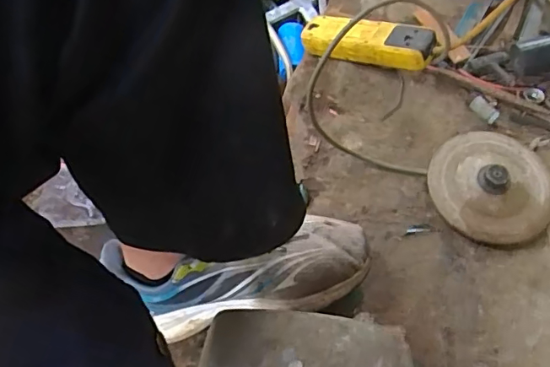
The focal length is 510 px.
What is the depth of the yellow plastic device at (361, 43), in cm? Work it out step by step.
Edge pixels: (301, 33), (433, 50)
True size ≈ 18.7 cm
Size in the image = √((433 − 301)² + (50 − 33)²) = 133 px
Distance = focal length × true size ÷ size in the image = 510 × 18.7 ÷ 133 = 71.7 cm
